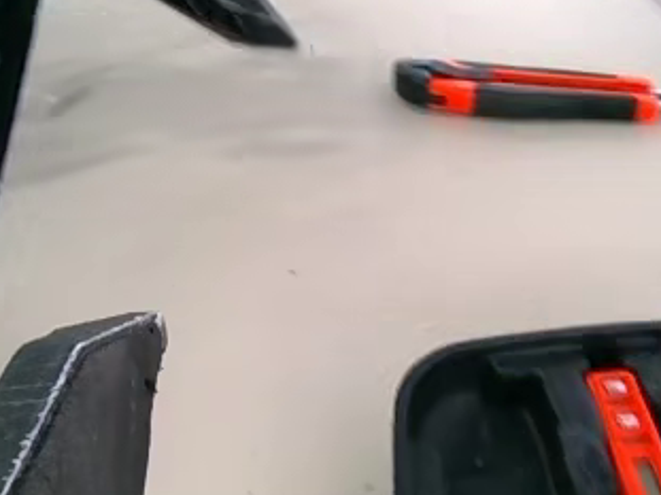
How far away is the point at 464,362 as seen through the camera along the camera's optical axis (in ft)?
0.894

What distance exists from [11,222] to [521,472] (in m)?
0.250

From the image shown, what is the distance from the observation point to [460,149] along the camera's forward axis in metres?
0.423

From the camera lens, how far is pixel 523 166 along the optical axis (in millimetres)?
411

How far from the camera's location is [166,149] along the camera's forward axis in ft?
1.403

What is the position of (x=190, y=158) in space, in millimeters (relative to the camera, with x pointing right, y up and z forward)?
(-67, 43, 420)

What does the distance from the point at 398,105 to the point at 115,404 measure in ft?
1.270

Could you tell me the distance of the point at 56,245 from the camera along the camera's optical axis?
37.2 centimetres

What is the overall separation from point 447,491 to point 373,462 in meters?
0.033

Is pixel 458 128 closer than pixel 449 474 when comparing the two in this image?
No

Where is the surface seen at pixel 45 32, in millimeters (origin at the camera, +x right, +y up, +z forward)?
(-170, 129, 529)

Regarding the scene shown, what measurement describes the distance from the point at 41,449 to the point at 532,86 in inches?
16.15

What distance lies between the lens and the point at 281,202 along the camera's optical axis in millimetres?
392

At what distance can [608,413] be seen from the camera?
0.258 m

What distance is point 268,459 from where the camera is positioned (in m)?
0.280

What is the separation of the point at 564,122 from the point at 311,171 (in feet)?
0.451

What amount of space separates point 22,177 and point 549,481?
0.285 meters

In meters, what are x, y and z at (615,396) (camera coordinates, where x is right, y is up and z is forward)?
(0.091, -0.047, 0.262)

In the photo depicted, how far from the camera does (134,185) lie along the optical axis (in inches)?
15.90
